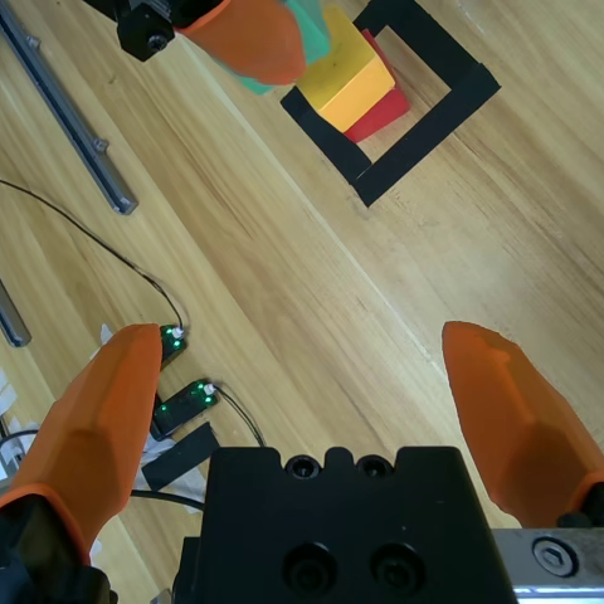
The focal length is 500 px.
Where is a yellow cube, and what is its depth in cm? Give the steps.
Pixel: (346, 82)
Edge pixels: (303, 95), (367, 43)
Apparent size = sqrt((367 - 303)**2 + (95 - 43)**2) = 82 px
True size ~ 3.9 cm
Distance = focal length * true size / apparent size = 500 * 3.9 / 82 = 23.8 cm
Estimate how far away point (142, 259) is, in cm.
41.4
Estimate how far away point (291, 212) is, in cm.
34.8
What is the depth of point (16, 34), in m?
0.450
